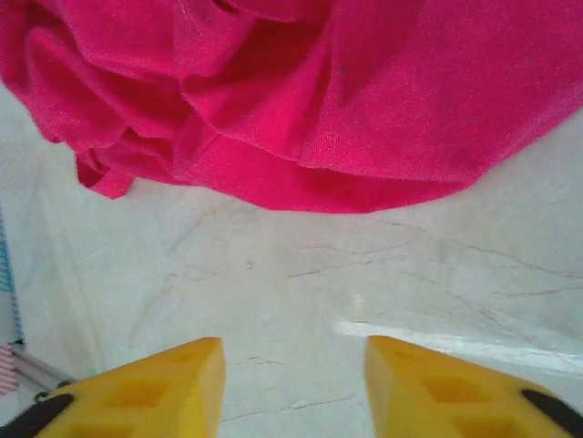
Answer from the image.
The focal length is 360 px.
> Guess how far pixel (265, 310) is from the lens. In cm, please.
About 24.3 centimeters.
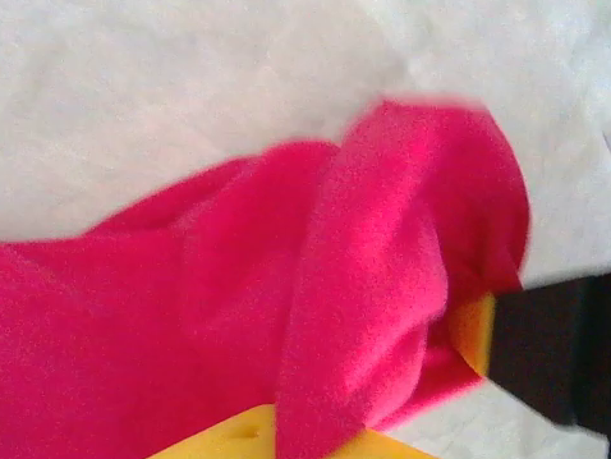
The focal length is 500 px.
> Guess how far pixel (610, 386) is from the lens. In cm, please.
About 17.7 centimeters.
